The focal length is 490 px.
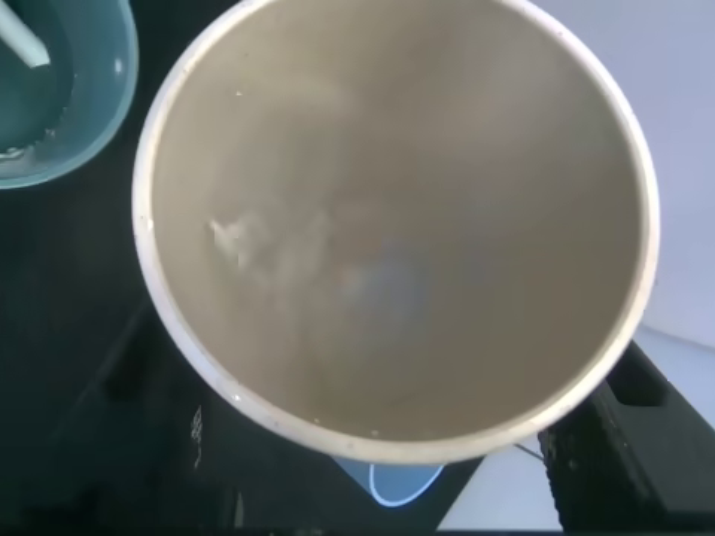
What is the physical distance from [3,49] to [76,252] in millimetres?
88

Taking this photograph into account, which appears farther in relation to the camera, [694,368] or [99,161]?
[694,368]

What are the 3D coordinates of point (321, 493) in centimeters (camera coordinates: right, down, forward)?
(-3.0, 18.3, 38.9)

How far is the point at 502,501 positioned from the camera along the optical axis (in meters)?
0.538

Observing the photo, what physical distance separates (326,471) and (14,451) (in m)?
0.232

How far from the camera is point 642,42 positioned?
0.361 m

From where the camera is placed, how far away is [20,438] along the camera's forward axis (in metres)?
0.219

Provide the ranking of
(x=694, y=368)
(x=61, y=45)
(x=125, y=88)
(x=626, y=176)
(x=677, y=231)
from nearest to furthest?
(x=626, y=176) → (x=125, y=88) → (x=61, y=45) → (x=677, y=231) → (x=694, y=368)

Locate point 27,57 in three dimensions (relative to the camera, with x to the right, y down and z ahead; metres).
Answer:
(-0.126, -0.081, 0.177)

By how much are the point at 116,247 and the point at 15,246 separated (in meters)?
0.043

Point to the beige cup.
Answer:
(393, 224)

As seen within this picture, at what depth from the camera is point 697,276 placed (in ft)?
1.622

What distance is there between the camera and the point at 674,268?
0.504m

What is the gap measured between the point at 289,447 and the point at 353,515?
0.411ft

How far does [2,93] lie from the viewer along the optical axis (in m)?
0.176

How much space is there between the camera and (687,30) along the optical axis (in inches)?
13.45

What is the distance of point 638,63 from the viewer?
0.374 metres

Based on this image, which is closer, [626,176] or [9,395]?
[626,176]
